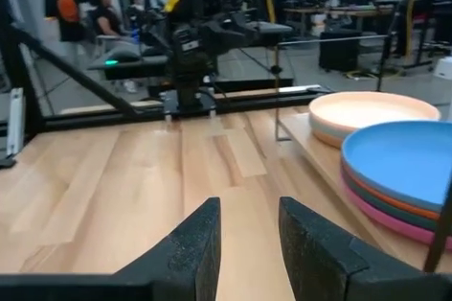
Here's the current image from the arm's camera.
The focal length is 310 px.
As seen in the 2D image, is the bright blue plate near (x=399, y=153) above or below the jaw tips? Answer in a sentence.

In the 2D image, the bright blue plate near (x=399, y=153) is above the jaw tips.

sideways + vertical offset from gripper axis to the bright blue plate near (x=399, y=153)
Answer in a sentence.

Aligning the claw with the bright blue plate near (x=399, y=153) in the gripper frame takes 20 centimeters to the right and 8 centimeters down.

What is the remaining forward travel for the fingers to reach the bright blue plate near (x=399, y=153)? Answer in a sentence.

The bright blue plate near (x=399, y=153) is 26 centimeters ahead.

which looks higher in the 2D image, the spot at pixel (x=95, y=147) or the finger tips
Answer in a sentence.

In the 2D image, the spot at pixel (x=95, y=147) appears higher than the finger tips.

